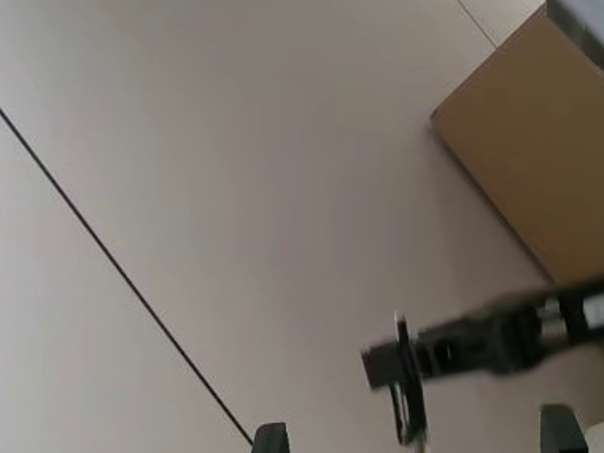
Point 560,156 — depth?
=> Approximately 81.8 cm
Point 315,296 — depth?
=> Approximately 69.5 cm
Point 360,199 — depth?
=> Approximately 79.0 cm
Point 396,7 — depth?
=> Approximately 99.6 cm
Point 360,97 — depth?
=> Approximately 86.6 cm
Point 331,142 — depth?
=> Approximately 80.7 cm
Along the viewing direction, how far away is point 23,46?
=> Approximately 65.6 cm
